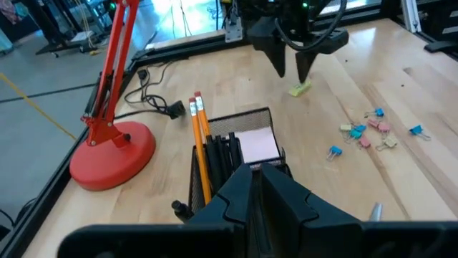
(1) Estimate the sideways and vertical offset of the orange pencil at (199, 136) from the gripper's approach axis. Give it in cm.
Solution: 4.3 centimeters to the left, 3.2 centimeters down.
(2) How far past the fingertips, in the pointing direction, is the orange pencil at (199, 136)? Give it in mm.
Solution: ~128 millimeters.
